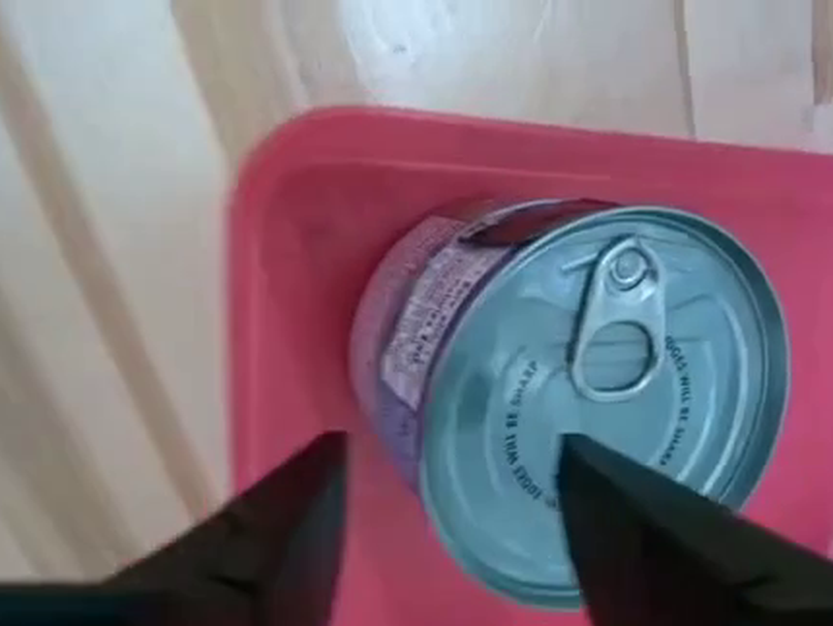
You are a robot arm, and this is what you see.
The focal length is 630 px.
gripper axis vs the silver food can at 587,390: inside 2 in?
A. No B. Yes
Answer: B
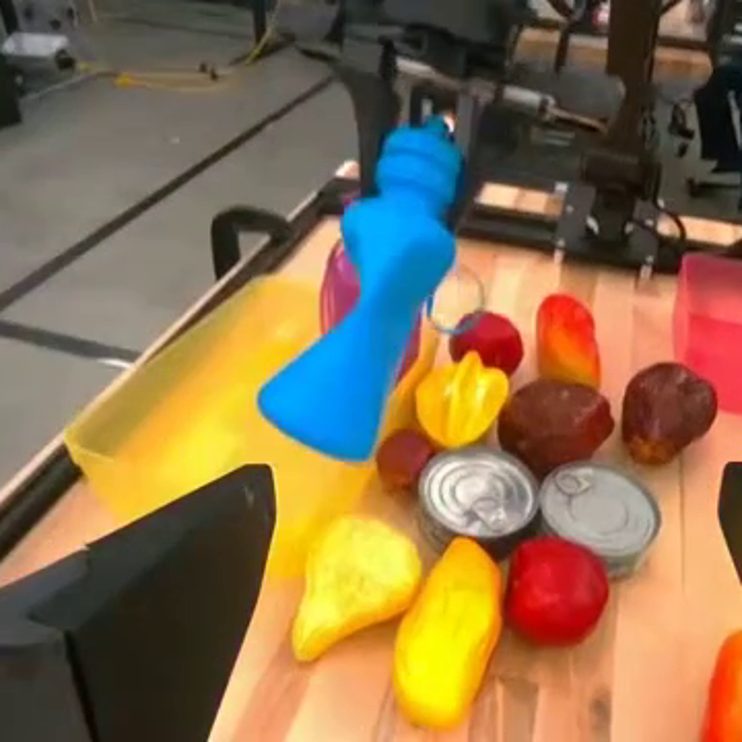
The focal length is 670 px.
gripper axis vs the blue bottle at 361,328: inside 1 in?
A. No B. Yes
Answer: A
